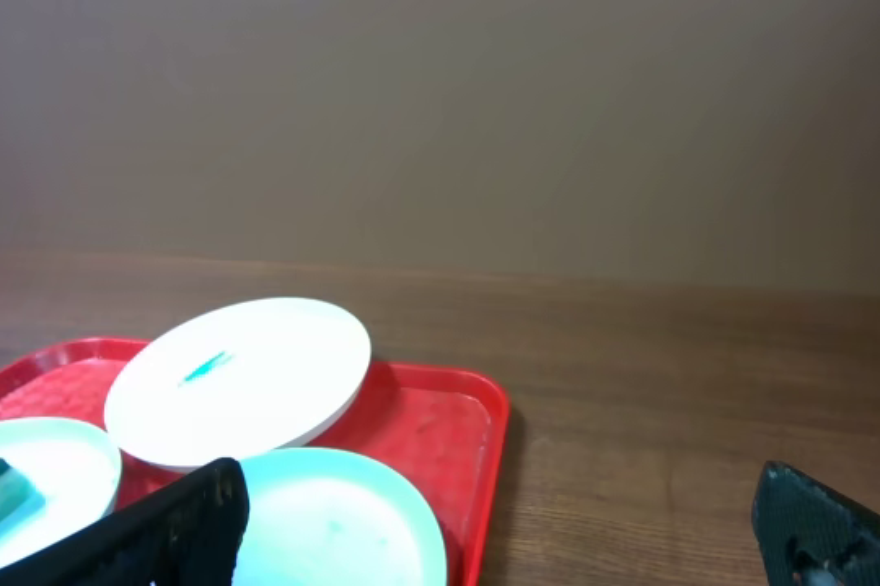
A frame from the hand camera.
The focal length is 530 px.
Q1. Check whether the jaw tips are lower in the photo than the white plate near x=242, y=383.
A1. yes

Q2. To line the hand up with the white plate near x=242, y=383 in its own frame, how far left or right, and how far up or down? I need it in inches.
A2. 8.1 in left / 6.6 in down

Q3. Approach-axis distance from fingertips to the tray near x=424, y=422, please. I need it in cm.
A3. 24.0 cm

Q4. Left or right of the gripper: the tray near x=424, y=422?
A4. left

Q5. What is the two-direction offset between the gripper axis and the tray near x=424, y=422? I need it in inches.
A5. 2.2 in left / 7.0 in down

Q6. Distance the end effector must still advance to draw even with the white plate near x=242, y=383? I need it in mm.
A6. 274 mm

